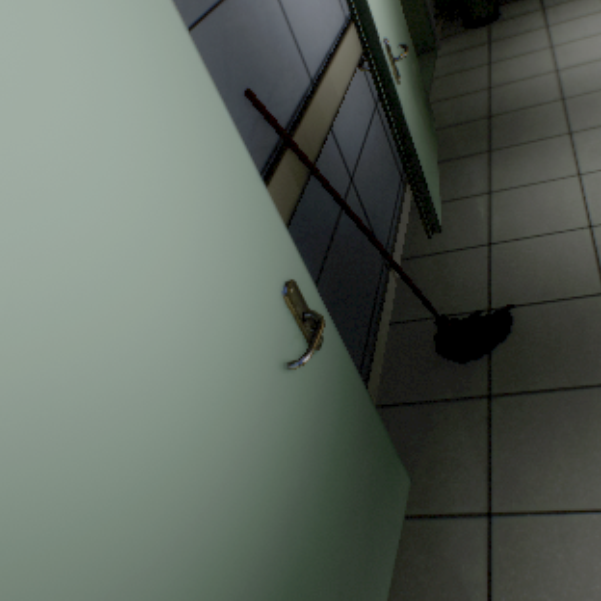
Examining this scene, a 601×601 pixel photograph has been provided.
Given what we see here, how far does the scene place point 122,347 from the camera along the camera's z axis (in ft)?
3.57

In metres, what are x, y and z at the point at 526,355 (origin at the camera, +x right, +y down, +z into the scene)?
(0.94, 0.22, 2.48)

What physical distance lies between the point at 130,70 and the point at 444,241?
94.8 inches

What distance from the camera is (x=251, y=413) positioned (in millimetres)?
1401

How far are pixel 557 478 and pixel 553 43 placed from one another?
3961 millimetres

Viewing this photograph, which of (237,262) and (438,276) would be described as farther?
(438,276)

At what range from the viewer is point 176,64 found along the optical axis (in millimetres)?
1262

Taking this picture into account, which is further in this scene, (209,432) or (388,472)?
(388,472)

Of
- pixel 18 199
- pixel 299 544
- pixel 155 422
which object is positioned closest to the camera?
pixel 18 199

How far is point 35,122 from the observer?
97cm

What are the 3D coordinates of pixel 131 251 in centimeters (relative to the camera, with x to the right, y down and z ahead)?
(-29, -9, 112)

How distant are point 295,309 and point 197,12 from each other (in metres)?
0.94

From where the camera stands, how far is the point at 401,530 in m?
2.15

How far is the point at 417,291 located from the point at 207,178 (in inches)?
53.5

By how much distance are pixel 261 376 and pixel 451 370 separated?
4.46ft

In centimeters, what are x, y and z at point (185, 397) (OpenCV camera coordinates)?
(-21, 18, 122)

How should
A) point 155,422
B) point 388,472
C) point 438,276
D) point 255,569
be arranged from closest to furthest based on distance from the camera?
point 155,422 < point 255,569 < point 388,472 < point 438,276

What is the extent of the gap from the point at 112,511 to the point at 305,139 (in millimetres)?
1565

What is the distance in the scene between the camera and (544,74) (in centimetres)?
434

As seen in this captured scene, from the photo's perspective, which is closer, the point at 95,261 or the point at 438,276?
the point at 95,261

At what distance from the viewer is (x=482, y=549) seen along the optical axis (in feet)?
6.49

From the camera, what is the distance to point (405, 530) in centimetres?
214

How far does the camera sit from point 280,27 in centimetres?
233
